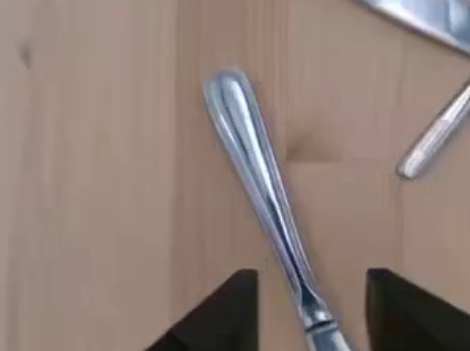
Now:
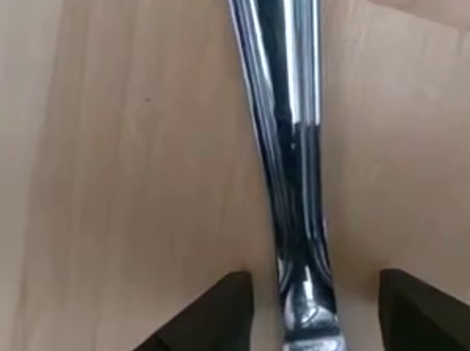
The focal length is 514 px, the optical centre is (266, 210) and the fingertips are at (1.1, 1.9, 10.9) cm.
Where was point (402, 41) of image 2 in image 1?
[322, 175]
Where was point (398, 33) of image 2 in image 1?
[319, 173]
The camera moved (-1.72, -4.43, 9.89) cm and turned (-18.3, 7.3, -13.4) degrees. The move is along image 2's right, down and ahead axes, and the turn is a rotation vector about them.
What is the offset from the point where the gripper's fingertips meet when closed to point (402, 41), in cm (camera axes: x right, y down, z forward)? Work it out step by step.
Same point in image 1: (322, 175)
Lens distortion: small
Without the rotation = (322, 175) rotated by (18.3, -7.3, 13.4) degrees = (285, 10)
Shift in x = 285 - 402 = -117 px
Pixels from centre = 285 - 266 = 19 px
Depth = (focal length · move right - pixels from centre · move ahead) / shift = (514 · (-1.72) - 19 · 9.89) / (-117) = (-884.08 - 187.91) / (-117) = -1071.99 / (-117) = 9.2 cm
Right of the camera = (x - centre x) · depth / focal length = (402 - 266) · 9.2 / 514 = 2.4 cm
Down from the camera = (y - centre y) · depth / focal length = (41 - 210) · 9.2 / 514 = -3.0 cm
From the fingertips = (right, down, depth) - fingertips = (2.4, -3.0, 9.2) - (1.1, 1.9, 10.9) = (1.3, -4.9, -1.7) cm
Between the fingers? no
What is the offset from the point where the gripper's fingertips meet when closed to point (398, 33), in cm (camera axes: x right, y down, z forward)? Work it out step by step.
Same point in image 1: (319, 173)
Lens distortion: small
Without the rotation = (319, 173) rotated by (18.3, -7.3, 13.4) degrees = (283, 7)
Shift in x = 283 - 398 = -115 px
Pixels from centre = 283 - 266 = 17 px
Depth = (focal length · move right - pixels from centre · move ahead) / shift = (514 · (-1.72) - 17 · 9.89) / (-115) = (-884.08 - 168.13) / (-115) = -1052.21 / (-115) = 9.1 cm
Right of the camera = (x - centre x) · depth / focal length = (398 - 266) · 9.1 / 514 = 2.3 cm
Down from the camera = (y - centre y) · depth / focal length = (33 - 210) · 9.1 / 514 = -3.1 cm
From the fingertips = (right, down, depth) - fingertips = (2.3, -3.1, 9.1) - (1.1, 1.9, 10.9) = (1.2, -5.0, -1.8) cm
Between the fingers? no
